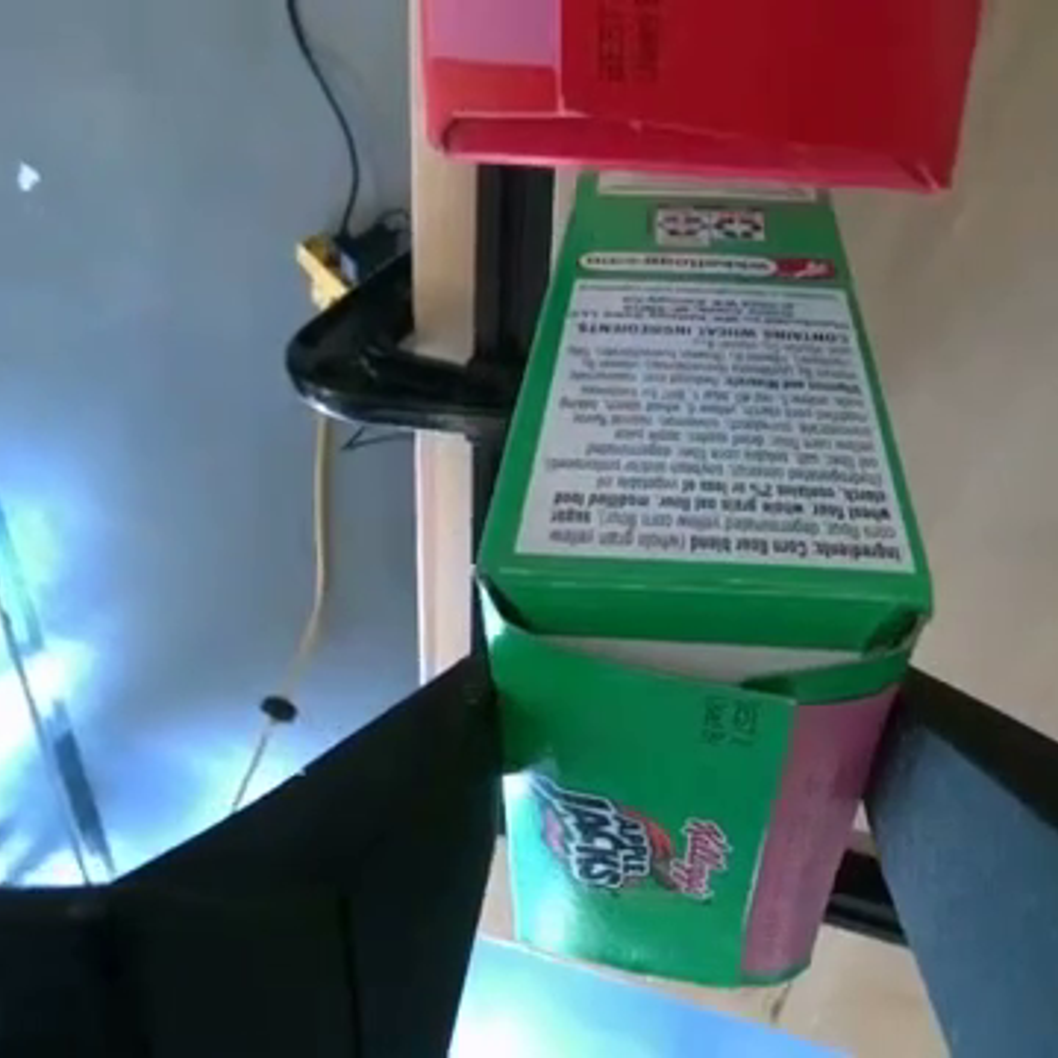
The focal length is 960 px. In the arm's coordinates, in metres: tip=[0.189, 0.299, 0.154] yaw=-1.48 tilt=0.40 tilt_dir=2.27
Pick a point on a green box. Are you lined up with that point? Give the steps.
Green box: at (686, 442)
Going straight down, the gripper lands at: (694, 705)
Offset right in the image ≈ -0.003 m
Offset up in the image ≈ 0.031 m
Image right, in the arm's axes = (cos(yaw), sin(yaw)) = (cos(-1.48), sin(-1.48)) = (0.091, -0.996)
Image up, in the arm's axes = (-sin(yaw), cos(yaw)) = (0.996, 0.091)
Move = offset right × image right + offset up × image up = -0.003 × (0.091, -0.996) + 0.031 × (0.996, 0.091) = (0.031, 0.006) m
New position = tip + move = (0.189, 0.299) + (0.031, 0.006) = (0.220, 0.305) m
Length of the move = √(0.031² + 0.006²) = 0.032 m
Lined up (within 0.02 m)? 0.032 ≥ 0.02, so no
